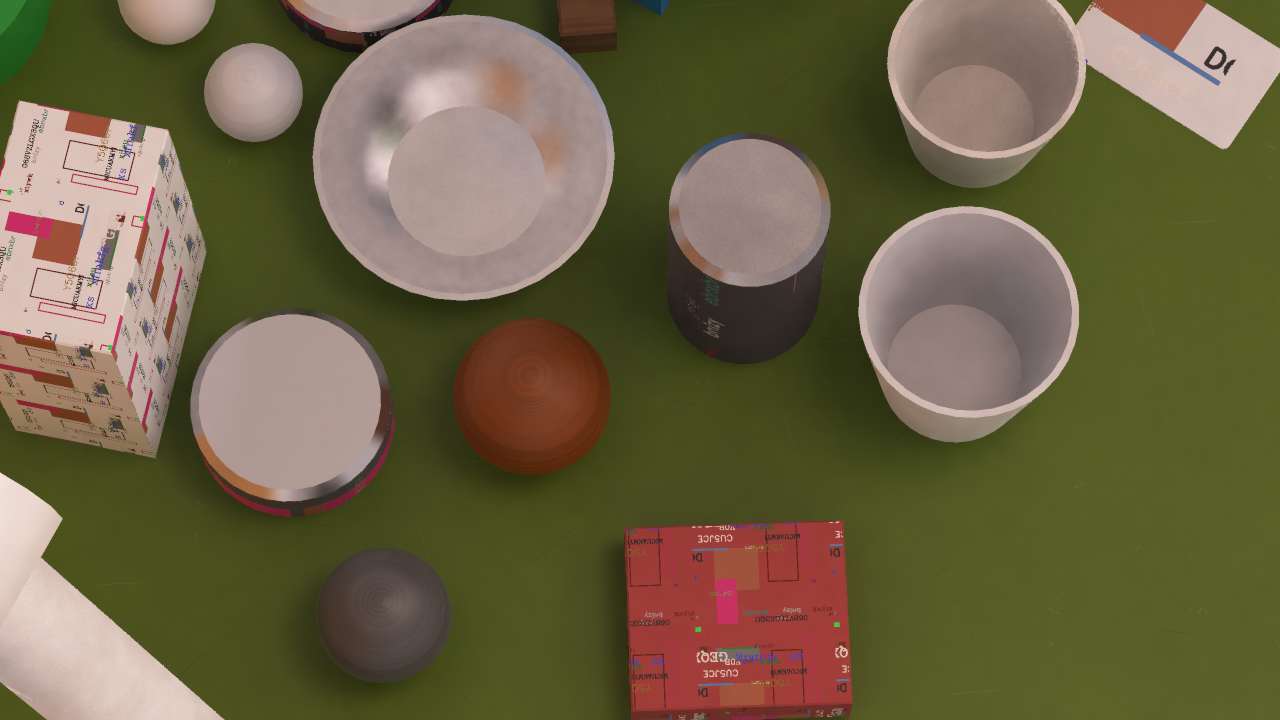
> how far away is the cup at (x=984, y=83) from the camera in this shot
Approx. 1.89 meters.
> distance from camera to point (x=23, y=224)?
Approx. 1.71 meters.
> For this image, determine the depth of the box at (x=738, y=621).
Approx. 1.80 meters.
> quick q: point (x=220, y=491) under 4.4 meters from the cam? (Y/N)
Y.
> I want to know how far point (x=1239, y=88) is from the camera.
Approx. 1.90 meters.
